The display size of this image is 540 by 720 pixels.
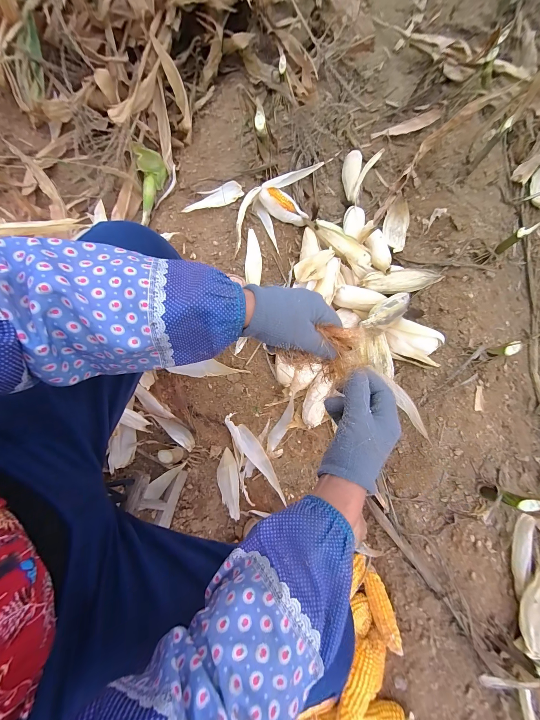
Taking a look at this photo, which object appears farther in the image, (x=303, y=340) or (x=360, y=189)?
(x=360, y=189)

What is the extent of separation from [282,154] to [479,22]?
3.410ft

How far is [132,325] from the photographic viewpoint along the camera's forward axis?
22.4 cm

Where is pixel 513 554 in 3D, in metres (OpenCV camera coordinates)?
(0.582, 0.466, 0.639)

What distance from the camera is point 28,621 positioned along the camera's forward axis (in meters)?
0.182

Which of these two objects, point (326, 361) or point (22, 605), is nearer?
point (22, 605)

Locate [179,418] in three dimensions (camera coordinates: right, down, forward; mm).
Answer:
(-216, 139, 636)

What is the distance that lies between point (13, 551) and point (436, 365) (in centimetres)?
81.4

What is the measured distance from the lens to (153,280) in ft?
0.746

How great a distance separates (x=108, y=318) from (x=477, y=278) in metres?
0.926

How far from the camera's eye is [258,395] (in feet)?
2.349

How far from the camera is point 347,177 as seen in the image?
910 millimetres

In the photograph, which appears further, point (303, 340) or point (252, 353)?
point (252, 353)

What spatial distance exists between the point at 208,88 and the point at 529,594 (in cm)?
177.3

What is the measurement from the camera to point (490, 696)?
545mm

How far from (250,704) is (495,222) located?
119.4cm

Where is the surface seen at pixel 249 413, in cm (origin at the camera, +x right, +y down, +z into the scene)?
(-5.3, 13.8, 69.4)

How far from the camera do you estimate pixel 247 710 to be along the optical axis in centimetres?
17.0

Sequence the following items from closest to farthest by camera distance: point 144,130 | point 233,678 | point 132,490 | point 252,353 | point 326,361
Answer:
point 233,678 → point 326,361 → point 132,490 → point 252,353 → point 144,130

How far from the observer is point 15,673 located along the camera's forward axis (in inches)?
6.67

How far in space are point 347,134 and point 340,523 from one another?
4.140 ft

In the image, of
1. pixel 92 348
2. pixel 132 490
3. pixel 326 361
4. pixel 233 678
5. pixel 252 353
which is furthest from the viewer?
pixel 252 353

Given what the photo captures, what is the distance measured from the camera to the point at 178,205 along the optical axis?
0.851 meters
